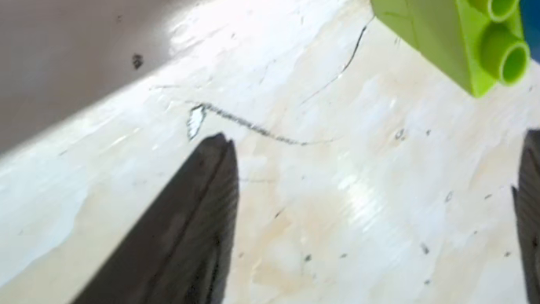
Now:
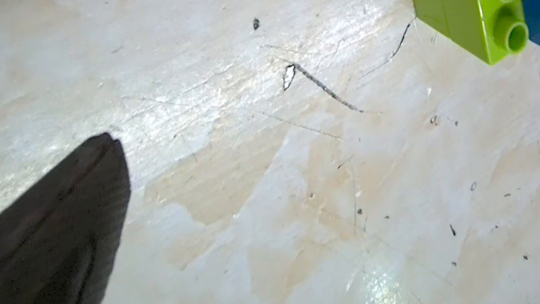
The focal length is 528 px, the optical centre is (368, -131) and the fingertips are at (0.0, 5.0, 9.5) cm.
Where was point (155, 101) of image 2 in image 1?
out of view
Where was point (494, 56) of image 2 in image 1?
[482, 86]
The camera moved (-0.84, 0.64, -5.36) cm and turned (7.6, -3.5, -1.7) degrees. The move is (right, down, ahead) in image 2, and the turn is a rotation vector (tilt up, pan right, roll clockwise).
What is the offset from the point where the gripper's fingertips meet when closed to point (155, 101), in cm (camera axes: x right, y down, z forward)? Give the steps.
Match in image 1: out of view, so can't triangulate
Depth ~ 14.7 cm
Right of the camera ~ -6.0 cm
Down from the camera ~ 6.1 cm
From the fingertips = (right, down, depth) - fingertips = (-6.0, 6.1, 14.7) - (0.0, 5.0, 9.5) = (-6.0, 1.1, 5.2) cm
Between the fingers? no
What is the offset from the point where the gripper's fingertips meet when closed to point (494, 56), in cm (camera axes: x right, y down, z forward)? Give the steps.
Match in image 1: (482, 86)
Lens distortion: small
With the camera's turn undone = (482, 86) rotated by (-7.6, 3.5, 1.7) degrees = (517, 182)
Shift in y = 182 - 56 = 126 px
Pixels from centre = 182 - (-131) = 313 px
Depth = (focal length * move down - pixels from centre * move ahead) / shift = (528 * 0.64 - 313 * (-5.36)) / 126 = (337.92 - (-1677.68)) / 126 = 2015.6 / 126 = 16.0 cm
Right of the camera ~ 3.8 cm
Down from the camera ~ 5.3 cm
From the fingertips = (right, down, depth) - fingertips = (3.8, 5.3, 16.0) - (0.0, 5.0, 9.5) = (3.8, 0.3, 6.5) cm
Between the fingers? no
